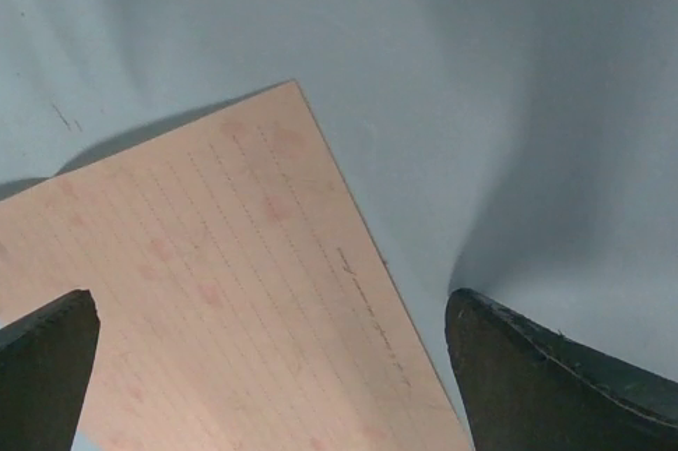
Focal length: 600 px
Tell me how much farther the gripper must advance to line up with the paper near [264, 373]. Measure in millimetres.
11
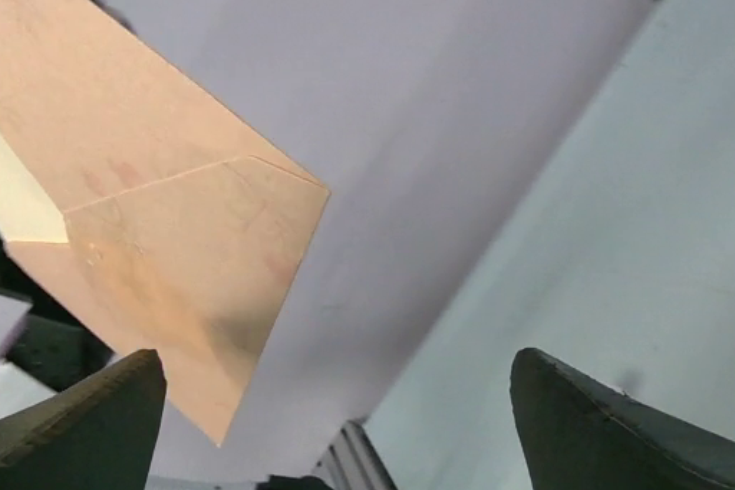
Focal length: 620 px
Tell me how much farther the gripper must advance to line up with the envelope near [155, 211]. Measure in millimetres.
29
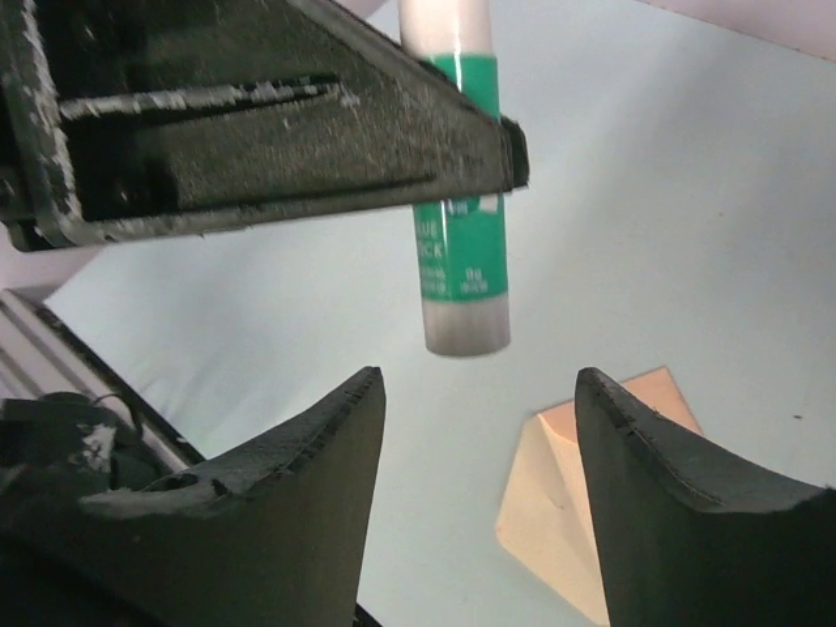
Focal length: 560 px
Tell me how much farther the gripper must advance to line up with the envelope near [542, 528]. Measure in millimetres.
61
